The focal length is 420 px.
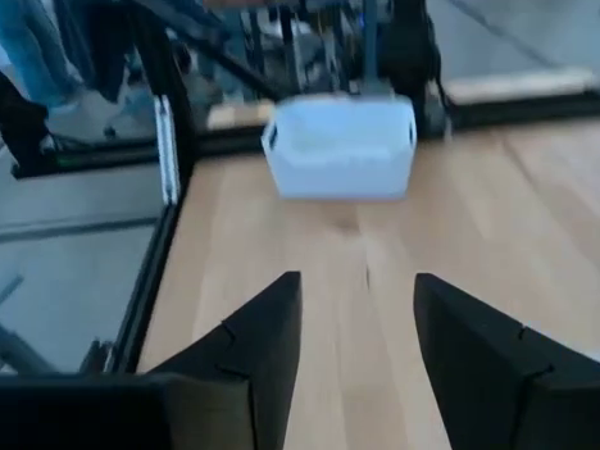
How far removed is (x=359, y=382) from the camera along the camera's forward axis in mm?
363

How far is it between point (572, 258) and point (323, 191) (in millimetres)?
304

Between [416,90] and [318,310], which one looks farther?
[416,90]

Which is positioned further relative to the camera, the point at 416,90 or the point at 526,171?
the point at 416,90

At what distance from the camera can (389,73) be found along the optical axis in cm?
60.1

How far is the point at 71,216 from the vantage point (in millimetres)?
2059

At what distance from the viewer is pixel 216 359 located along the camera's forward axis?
2.49 inches

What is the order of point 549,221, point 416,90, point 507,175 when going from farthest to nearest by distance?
point 416,90 → point 507,175 → point 549,221

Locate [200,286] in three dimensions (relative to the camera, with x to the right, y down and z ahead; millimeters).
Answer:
(-110, 69, 474)

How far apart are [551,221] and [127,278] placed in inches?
60.01

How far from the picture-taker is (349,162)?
0.527 metres

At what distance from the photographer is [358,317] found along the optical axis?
1.364 ft

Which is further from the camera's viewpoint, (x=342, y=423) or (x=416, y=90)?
(x=416, y=90)

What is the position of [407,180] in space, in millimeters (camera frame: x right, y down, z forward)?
(140, -59, 536)

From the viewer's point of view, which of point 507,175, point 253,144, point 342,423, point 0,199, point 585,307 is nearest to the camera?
point 342,423

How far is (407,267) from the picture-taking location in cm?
45.7

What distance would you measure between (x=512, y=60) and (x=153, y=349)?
3.403 m

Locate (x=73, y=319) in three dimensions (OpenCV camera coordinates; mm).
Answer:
(-805, 339, 1532)

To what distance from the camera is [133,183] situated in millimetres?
2195

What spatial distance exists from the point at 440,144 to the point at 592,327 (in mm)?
353

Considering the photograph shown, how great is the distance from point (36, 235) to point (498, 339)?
2.257 m

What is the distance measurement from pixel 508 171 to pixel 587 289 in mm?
217

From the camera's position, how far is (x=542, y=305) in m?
0.397
